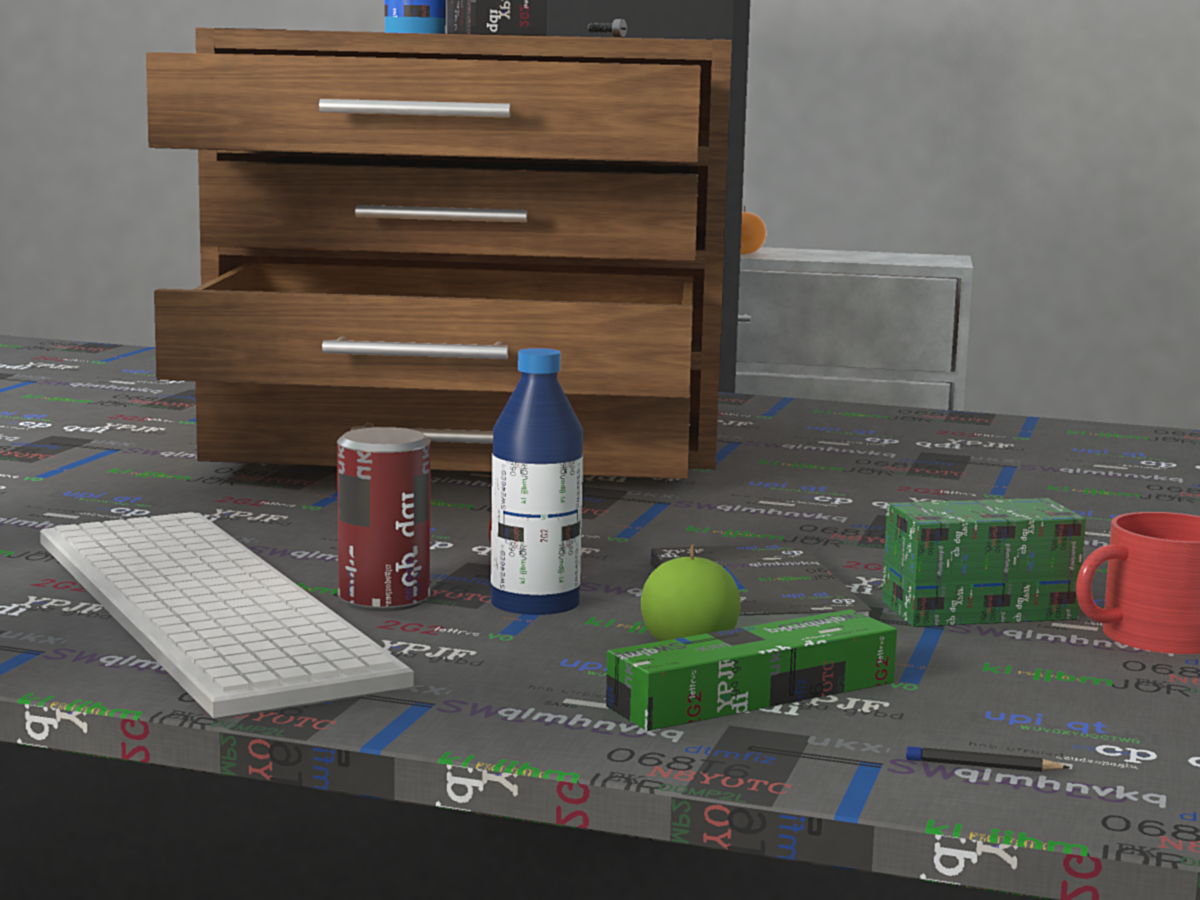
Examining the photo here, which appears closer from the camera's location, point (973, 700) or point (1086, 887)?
point (1086, 887)

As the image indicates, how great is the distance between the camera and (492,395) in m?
1.690

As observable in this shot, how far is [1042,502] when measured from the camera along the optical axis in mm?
1397

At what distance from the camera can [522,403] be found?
1.333 m

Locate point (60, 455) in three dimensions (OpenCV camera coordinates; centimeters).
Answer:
(-51.6, 0.5, 181.2)

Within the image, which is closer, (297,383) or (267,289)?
(297,383)

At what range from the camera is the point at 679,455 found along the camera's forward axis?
169.1cm

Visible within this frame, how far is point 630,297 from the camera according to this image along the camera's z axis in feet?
6.077

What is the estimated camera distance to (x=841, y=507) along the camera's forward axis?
1.682 meters

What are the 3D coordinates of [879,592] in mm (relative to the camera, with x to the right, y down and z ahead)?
(210, 107, 1426)

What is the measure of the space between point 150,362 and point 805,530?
103.5cm

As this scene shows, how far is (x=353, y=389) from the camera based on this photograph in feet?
5.564

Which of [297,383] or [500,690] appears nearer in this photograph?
[500,690]

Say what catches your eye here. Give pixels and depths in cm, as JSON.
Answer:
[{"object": "box", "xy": [982, 561], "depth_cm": 134.3}, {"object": "pencil", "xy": [981, 759], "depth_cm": 108.4}]

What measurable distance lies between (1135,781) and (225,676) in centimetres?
54.1

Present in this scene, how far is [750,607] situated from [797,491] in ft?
1.361

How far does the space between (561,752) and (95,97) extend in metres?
3.401

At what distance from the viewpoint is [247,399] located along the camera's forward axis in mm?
1704
